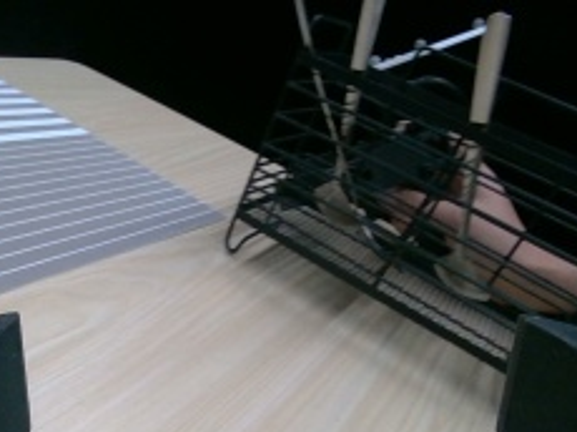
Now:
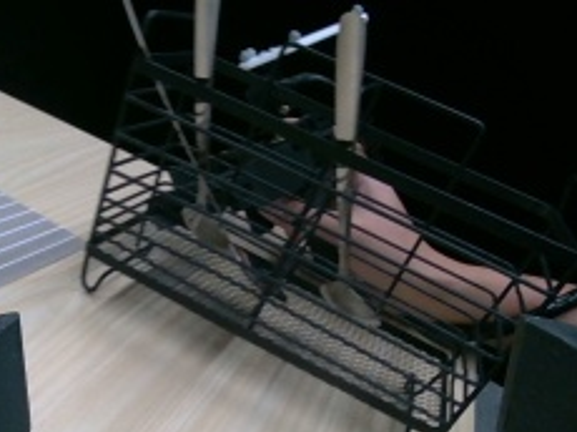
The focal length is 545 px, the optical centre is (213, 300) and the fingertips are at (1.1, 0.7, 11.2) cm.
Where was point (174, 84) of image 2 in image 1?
[332, 75]
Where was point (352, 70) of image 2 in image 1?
[493, 59]
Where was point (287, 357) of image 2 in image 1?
[406, 313]
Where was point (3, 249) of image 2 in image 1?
[160, 213]
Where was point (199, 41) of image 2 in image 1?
[360, 37]
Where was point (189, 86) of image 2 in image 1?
[346, 77]
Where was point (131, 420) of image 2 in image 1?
[267, 354]
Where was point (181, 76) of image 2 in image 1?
[340, 68]
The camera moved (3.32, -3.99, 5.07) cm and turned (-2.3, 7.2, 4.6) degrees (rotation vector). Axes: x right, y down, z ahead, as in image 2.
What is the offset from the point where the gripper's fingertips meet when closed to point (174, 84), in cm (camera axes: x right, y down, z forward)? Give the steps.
Match in image 1: (332, 75)
Lens distortion: small
Without the rotation = (332, 75) rotated by (2.3, -7.2, -4.6) degrees = (244, 47)
Shift in x = 244 − 174 = 70 px
Pixels from centre = 244 − 213 = 31 px
Depth = (focal length × move right − pixels from centre × move ahead) ÷ shift = (545 × 3.32 − 31 × 5.07) ÷ 70 = (1809.4 − 157.17) ÷ 70 = 1652.23 ÷ 70 = 23.6 cm
Right of the camera = (x − centre x) × depth ÷ focal length = (174 − 213) × 23.6 ÷ 545 = -1.7 cm
Down from the camera = (y − centre y) × depth ÷ focal length = (84 − 300) × 23.6 ÷ 545 = -9.4 cm
From the fingertips = (right, down, depth) − fingertips = (-1.7, -9.4, 23.6) − (1.1, 0.7, 11.2) = (-2.8, -10.1, 12.4) cm
Is that point where the fingertips would close? no
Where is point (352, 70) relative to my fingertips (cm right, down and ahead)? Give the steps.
Match in image 1: (493, 59)
Lens distortion: small
Without the rotation = (493, 59) rotated by (2.3, -7.2, -4.6) degrees = (396, 27)
Shift in x = 396 − 352 = 44 px
Pixels from centre = 396 − 213 = 183 px
Depth = (focal length × move right − pixels from centre × move ahead) ÷ shift = (545 × 3.32 − 183 × 5.07) ÷ 44 = (1809.4 − 927.81) ÷ 44 = 881.59 ÷ 44 = 20.0 cm
Right of the camera = (x − centre x) × depth ÷ focal length = (352 − 213) × 20.0 ÷ 545 = 5.1 cm
Down from the camera = (y − centre y) × depth ÷ focal length = (70 − 300) × 20.0 ÷ 545 = -8.4 cm
From the fingertips = (right, down, depth) − fingertips = (5.1, -8.4, 20.0) − (1.1, 0.7, 11.2) = (4.0, -9.1, 8.8) cm
Is that point where the fingertips would close? no
